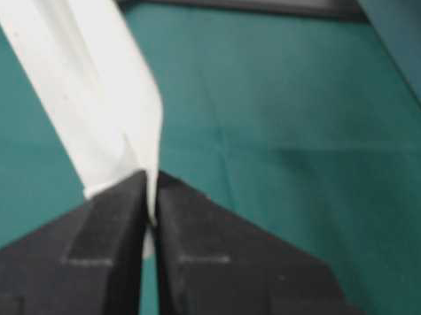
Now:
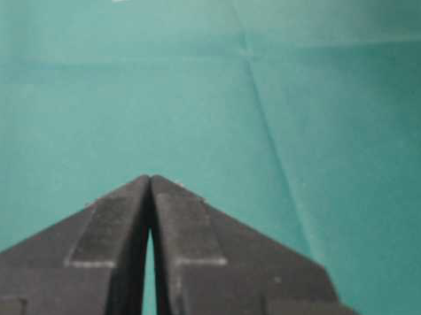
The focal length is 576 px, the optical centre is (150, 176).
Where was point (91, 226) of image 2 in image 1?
on the gripper
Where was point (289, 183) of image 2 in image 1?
hidden
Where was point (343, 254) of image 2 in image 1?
out of view
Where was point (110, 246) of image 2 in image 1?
on the gripper
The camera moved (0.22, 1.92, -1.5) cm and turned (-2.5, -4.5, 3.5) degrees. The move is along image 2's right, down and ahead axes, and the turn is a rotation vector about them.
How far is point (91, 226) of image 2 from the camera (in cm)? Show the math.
Match in image 1: it moves with the camera, so can't triangulate
Depth ≈ 10.2 cm
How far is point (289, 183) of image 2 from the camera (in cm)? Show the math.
Match in image 1: hidden, so can't triangulate
Depth ≈ 40.5 cm
